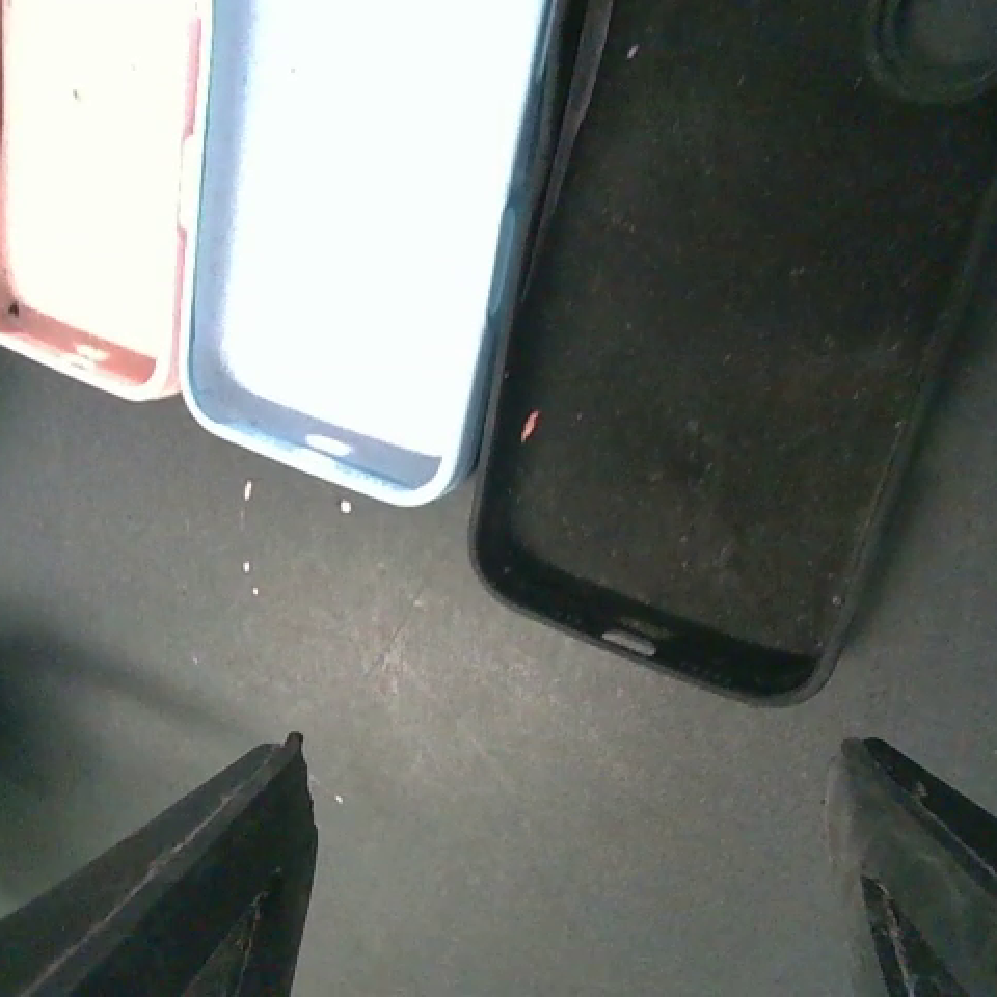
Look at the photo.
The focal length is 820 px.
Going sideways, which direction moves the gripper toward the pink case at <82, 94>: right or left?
left
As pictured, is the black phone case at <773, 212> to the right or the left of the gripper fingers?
right
